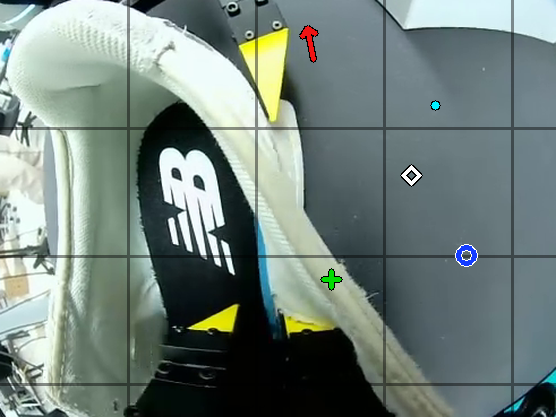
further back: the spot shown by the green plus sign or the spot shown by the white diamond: the spot shown by the white diamond
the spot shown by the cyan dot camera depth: 11.0cm
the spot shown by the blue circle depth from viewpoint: 10.5cm
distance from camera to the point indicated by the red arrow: 12.6cm
